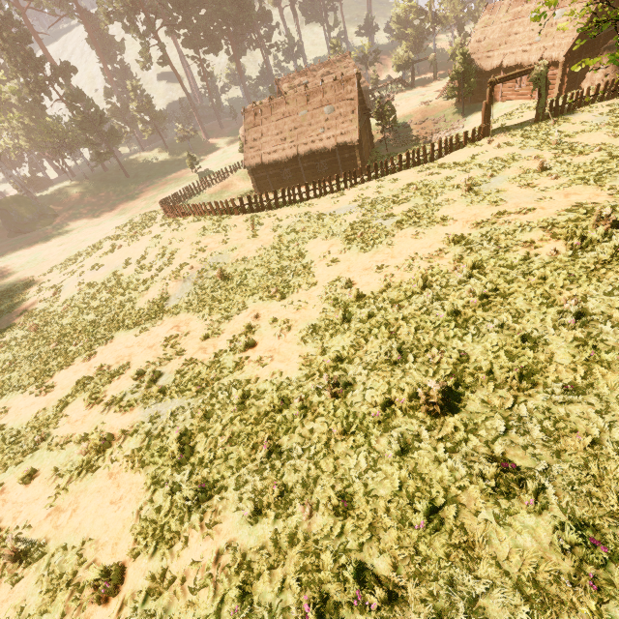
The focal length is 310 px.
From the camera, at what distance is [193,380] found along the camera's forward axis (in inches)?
463

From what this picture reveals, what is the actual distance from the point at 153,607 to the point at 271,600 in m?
2.57

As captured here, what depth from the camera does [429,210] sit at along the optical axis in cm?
1661

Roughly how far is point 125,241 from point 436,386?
26.4 metres

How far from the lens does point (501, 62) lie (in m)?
30.7

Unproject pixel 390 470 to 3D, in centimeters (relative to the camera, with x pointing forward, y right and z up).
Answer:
(613, 160, -319)

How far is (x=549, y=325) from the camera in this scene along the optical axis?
25.5 ft

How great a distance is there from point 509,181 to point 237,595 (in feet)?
65.6

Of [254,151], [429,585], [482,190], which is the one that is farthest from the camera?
[254,151]

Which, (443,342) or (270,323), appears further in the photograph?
(270,323)

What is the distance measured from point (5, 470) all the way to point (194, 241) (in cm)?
1509

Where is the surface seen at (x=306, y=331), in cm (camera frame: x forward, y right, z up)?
(1212, -13, -85)

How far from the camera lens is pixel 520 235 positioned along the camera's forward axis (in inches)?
469

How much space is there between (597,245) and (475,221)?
506 centimetres

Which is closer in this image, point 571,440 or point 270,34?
point 571,440

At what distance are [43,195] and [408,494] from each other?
7298 centimetres

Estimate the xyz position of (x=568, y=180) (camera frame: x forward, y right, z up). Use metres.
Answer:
(14.52, 12.14, 6.06)

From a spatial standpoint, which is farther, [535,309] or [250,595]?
[535,309]

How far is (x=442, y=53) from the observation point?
68062 millimetres

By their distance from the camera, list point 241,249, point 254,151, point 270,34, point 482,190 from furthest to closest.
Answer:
point 270,34 > point 254,151 > point 241,249 > point 482,190

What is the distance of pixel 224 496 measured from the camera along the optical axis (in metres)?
7.03

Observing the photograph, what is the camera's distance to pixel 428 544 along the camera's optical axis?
4.84m

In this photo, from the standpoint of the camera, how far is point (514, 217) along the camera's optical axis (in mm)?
13258
